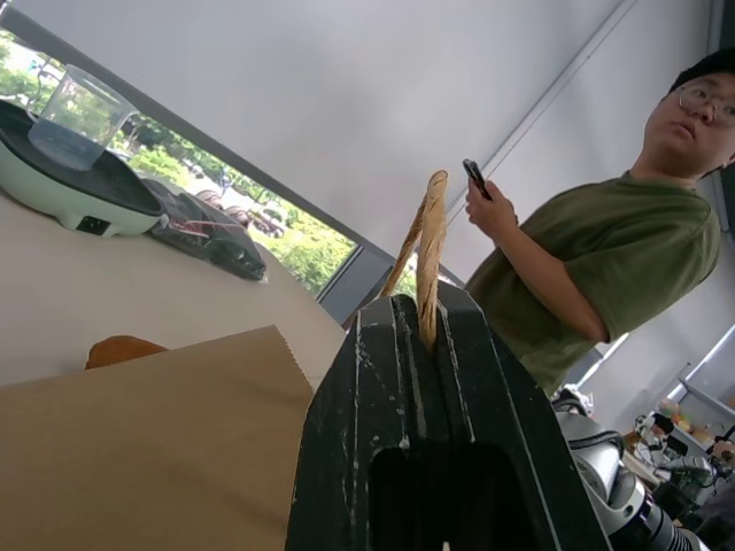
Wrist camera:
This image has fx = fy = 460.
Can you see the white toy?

No

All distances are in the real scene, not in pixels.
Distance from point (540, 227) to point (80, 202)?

Around 914 millimetres

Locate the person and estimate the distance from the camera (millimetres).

(597, 251), 923 millimetres

